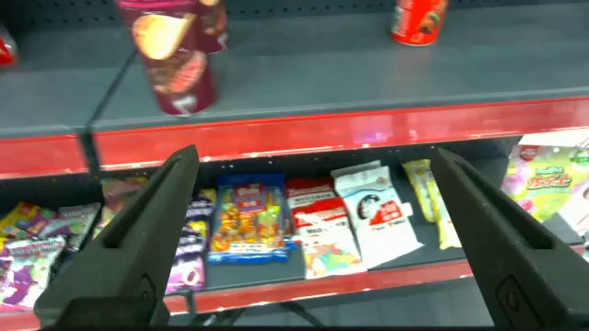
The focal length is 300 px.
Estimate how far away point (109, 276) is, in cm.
7.1
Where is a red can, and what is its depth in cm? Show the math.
Position in the image: (420, 14)
Edge pixels: (394, 22), (442, 22)
Size in pixels = 442 − 394 = 48 px
Actual size ≈ 6.5 cm
Depth = focal length × actual size / size in pixels = 300 × 6.5 / 48 = 40.6 cm
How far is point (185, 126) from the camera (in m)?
0.31
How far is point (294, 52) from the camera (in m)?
0.43
